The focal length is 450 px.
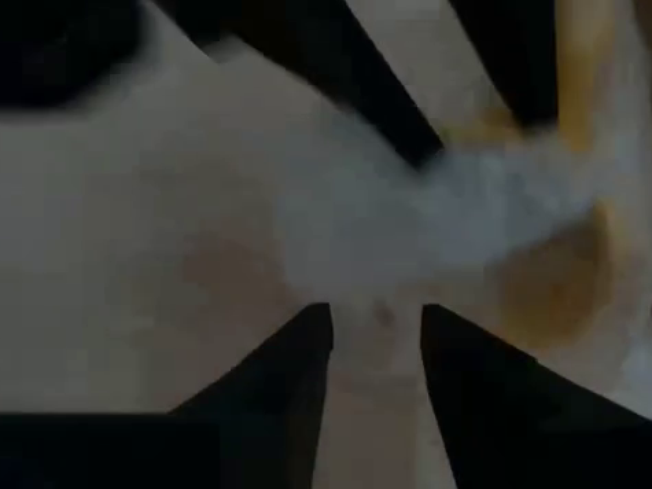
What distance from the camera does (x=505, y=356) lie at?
7.6 cm

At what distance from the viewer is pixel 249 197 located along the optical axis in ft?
0.630

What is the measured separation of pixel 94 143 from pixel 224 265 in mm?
76

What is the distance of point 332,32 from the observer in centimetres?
10.4

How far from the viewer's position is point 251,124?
0.215 metres

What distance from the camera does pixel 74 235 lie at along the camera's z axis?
0.159m

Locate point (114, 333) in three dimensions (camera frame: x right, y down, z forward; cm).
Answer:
(-6.9, 2.9, 14.6)

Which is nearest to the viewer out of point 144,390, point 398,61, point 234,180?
point 144,390

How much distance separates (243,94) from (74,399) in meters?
0.155

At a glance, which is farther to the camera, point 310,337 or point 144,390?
point 144,390

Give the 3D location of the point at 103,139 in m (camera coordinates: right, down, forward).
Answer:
(-0.092, -0.044, 0.185)

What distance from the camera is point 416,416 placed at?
0.536 ft

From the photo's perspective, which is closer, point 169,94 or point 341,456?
point 341,456

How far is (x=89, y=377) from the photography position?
0.137 meters

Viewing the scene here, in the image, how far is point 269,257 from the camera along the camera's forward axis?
0.589 ft

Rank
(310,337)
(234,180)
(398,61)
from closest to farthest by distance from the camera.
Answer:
(310,337)
(234,180)
(398,61)

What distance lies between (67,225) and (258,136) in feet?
0.300

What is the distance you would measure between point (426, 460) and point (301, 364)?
0.109m

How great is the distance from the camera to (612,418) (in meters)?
0.056

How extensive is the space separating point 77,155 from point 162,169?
0.032 m

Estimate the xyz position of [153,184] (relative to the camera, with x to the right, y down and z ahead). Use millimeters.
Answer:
(-70, -24, 181)

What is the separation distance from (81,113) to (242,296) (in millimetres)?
106
